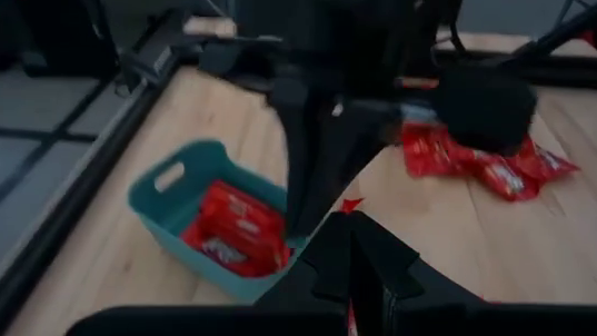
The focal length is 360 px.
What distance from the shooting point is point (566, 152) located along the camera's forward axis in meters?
0.43

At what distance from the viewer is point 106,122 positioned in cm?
176.5

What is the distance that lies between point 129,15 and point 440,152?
2.73 metres

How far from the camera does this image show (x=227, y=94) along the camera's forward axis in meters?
0.51

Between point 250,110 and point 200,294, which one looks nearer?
point 200,294

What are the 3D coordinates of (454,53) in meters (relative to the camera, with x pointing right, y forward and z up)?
(0.251, 0.570, 0.184)

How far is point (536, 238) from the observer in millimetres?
337

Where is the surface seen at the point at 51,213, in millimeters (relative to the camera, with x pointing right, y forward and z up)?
(-225, 332, -41)

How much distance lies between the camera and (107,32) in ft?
6.61

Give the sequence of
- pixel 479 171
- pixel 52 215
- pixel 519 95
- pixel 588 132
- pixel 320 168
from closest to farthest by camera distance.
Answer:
pixel 519 95
pixel 320 168
pixel 52 215
pixel 479 171
pixel 588 132

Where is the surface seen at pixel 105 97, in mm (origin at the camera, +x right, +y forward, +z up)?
(-1028, 1932, 376)

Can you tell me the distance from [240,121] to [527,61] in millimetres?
430

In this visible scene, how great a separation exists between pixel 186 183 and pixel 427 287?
0.31 m

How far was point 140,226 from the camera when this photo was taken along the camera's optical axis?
34.4cm

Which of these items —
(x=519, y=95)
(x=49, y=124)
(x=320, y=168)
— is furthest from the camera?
(x=49, y=124)

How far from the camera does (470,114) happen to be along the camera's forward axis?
0.15 meters

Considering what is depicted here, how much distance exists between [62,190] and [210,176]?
145 millimetres

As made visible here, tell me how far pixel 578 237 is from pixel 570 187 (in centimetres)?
7.3

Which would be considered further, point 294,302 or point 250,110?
point 250,110

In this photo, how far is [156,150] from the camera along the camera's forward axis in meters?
0.42

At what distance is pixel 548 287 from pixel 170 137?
41.8cm

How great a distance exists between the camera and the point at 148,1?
8.980 ft

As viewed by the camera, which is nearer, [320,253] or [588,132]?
[320,253]
